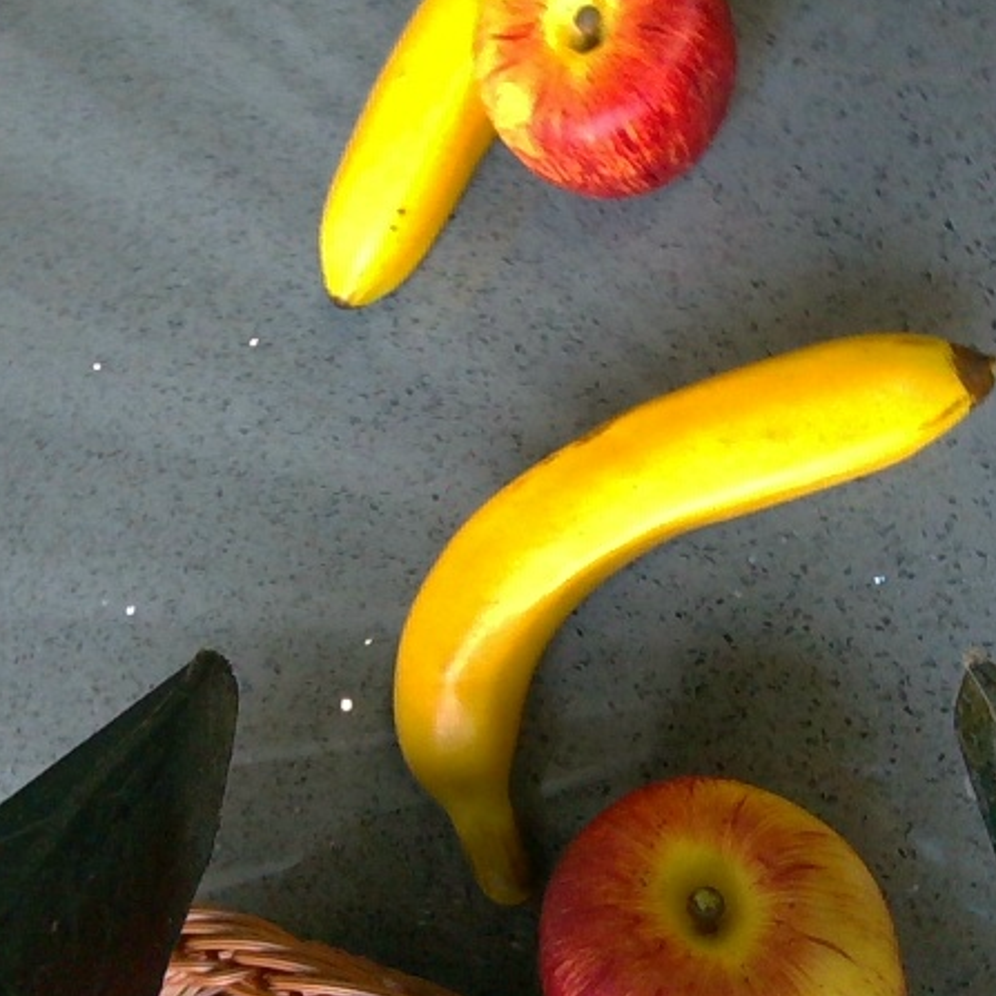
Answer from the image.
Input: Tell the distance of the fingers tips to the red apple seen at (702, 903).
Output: 4 inches.
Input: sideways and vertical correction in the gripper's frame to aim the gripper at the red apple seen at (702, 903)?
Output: Right: 1 inch and down: 4 inches.
